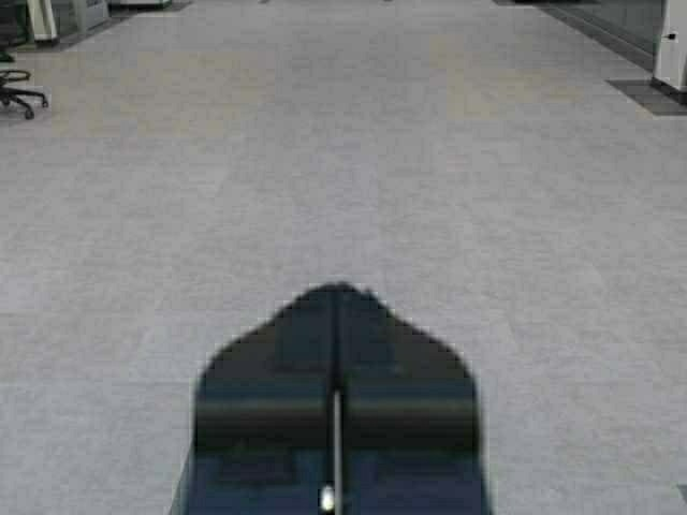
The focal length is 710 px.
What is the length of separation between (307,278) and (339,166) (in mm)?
1190

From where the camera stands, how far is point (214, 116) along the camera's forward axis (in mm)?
4447

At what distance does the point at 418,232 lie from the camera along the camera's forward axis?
281.8 centimetres

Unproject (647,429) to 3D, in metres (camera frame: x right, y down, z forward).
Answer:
(0.742, 0.381, 1.753)

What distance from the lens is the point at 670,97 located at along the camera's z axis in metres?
4.768

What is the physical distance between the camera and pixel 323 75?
545.4cm

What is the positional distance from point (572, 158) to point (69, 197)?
8.038 feet

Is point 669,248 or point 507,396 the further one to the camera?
point 669,248

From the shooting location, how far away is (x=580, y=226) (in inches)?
111.72

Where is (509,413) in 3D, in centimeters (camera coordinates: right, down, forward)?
(41.5, 35.2, 181.4)

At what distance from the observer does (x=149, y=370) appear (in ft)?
6.618

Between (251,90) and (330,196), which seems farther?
(251,90)

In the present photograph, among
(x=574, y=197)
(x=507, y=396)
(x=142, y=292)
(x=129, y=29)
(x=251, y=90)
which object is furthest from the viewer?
(x=129, y=29)

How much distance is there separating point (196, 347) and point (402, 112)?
9.045 feet

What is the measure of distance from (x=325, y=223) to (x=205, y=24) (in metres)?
5.839

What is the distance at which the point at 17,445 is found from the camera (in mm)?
1740

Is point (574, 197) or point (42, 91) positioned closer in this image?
point (574, 197)

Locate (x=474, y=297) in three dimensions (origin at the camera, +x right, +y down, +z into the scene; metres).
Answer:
(0.423, 0.073, 2.345)

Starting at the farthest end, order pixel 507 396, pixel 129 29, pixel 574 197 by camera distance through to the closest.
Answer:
1. pixel 129 29
2. pixel 574 197
3. pixel 507 396

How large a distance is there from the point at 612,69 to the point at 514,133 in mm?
2053

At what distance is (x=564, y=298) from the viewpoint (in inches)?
91.66

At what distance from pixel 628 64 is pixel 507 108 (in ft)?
5.979

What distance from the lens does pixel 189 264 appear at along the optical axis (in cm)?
261.8
